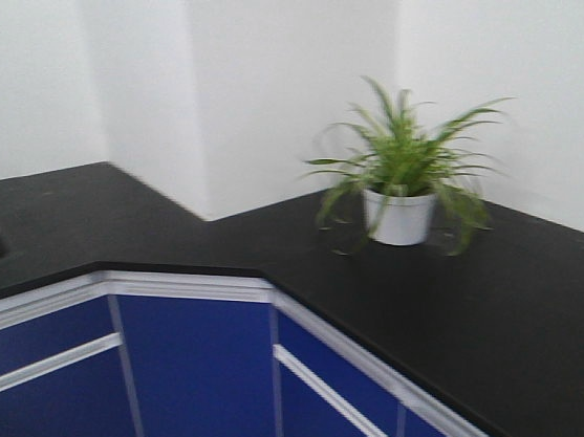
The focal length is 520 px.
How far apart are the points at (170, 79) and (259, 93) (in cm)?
23.8
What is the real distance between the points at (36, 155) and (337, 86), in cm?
101.0
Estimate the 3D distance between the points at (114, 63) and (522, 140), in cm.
124.6
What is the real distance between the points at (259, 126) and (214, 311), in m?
0.488
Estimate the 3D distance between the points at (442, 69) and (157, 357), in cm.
112.5
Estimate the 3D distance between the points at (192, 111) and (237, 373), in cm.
66.3
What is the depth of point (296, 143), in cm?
142.7
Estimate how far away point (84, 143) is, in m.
1.758
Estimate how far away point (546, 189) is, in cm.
135.9
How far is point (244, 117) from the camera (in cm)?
129.6
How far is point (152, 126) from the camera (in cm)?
150.5
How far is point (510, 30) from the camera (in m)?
1.312
